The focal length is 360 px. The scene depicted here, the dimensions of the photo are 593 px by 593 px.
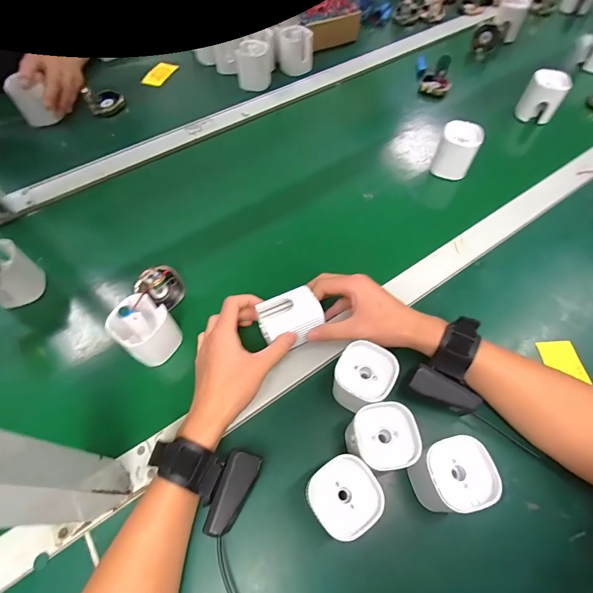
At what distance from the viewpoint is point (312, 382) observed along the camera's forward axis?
0.42 metres

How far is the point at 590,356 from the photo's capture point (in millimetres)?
424

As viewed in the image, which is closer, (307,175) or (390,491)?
(390,491)

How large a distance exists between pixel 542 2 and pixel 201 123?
2.982 feet

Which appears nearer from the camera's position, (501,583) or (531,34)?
(501,583)

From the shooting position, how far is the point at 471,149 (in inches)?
20.59

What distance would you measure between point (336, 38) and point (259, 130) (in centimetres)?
31.5

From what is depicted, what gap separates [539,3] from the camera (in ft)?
2.86

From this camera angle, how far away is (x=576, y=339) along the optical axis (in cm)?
43.2

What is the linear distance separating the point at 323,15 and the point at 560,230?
2.076 feet

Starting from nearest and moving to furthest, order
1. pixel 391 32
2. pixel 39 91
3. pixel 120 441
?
pixel 120 441 → pixel 39 91 → pixel 391 32

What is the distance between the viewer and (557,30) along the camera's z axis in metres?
0.89

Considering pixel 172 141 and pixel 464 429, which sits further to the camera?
pixel 172 141

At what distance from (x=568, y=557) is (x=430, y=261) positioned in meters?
0.33

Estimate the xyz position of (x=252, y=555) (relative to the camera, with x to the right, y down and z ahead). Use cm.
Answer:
(-4.0, 23.4, 32.1)

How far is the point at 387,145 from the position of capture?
2.092ft

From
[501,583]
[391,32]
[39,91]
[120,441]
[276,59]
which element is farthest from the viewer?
[391,32]

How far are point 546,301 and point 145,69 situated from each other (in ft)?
2.69

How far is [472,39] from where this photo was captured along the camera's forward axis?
0.78 metres

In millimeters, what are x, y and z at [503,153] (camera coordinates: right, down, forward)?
(396, -273, 679)

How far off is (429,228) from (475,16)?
2.016ft

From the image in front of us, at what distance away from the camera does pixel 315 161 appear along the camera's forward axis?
0.68 metres

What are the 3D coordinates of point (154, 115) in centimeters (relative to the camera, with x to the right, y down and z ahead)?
(-27.8, -35.5, 69.5)
